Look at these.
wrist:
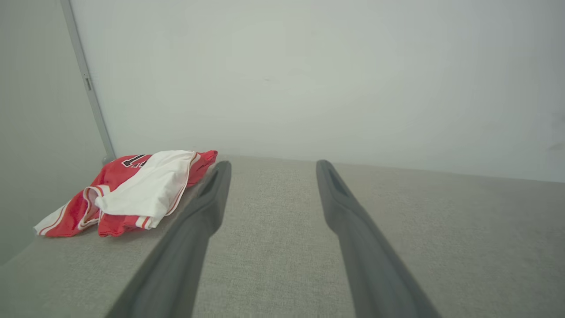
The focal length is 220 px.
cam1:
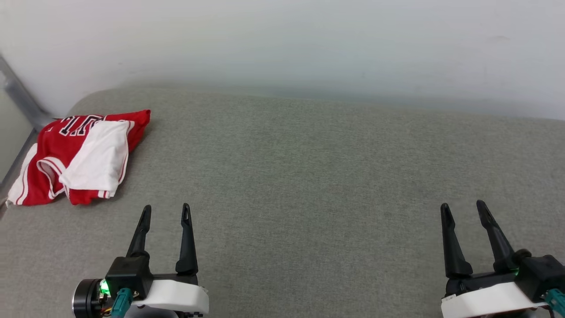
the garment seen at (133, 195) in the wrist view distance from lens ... 300 mm
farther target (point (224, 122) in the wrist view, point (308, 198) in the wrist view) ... Point (224, 122) in the wrist view
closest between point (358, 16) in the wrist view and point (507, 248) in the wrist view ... Point (507, 248) in the wrist view
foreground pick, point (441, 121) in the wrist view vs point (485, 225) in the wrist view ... Point (485, 225) in the wrist view
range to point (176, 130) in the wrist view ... 740 mm
